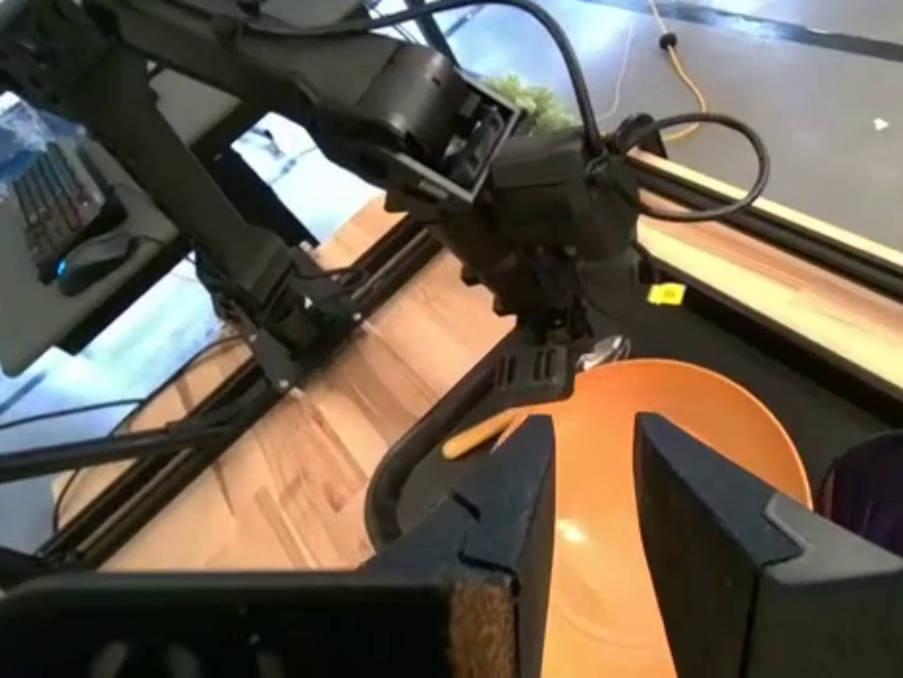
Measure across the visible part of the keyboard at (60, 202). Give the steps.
Actual size ≈ 14.0 cm
Edges: (24, 234), (91, 176)
Size in pixels = √((91 - 24)² + (234 - 176)²) = 89 px
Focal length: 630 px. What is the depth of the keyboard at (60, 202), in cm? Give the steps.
Distance from the camera = focal length · actual size / size in pixels = 630 · 14.0 / 89 = 99.1 cm
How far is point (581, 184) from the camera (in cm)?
32.9
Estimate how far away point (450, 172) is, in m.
0.35
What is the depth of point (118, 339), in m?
2.53
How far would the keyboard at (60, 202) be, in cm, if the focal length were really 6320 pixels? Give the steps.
Distance from the camera = focal length · actual size / size in pixels = 6320 · 14.0 / 89 = 994.2 cm
